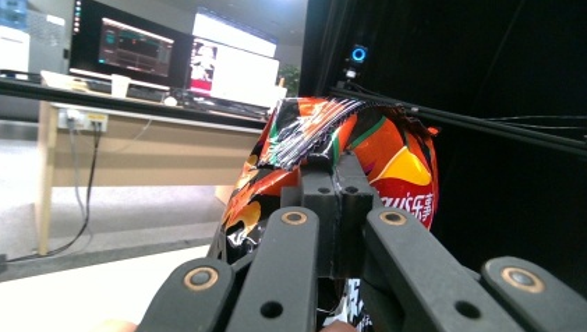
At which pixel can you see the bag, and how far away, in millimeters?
(388, 166), 152 millimeters

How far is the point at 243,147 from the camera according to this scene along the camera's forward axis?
1896 millimetres

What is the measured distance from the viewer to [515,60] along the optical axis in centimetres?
106.2

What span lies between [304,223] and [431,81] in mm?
1381

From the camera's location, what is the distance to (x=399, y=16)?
135.8 centimetres

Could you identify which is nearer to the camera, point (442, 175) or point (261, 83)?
point (442, 175)

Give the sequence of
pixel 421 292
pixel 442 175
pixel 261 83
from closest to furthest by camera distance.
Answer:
pixel 421 292
pixel 442 175
pixel 261 83

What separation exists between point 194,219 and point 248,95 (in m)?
0.947

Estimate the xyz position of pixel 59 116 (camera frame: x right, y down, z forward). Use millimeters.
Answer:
(-927, -196, 1190)

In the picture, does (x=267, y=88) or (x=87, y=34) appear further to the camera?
(x=267, y=88)

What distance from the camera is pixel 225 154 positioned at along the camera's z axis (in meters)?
1.817

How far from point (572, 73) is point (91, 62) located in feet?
6.415

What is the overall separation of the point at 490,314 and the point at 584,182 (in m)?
1.233

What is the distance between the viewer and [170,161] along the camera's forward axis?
1593mm

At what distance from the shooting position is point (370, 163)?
0.149 meters

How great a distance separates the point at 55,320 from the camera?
331mm

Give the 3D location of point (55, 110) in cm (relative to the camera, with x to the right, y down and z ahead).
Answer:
(-93.6, -21.6, 118.1)

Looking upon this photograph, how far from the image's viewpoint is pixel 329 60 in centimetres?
151.9
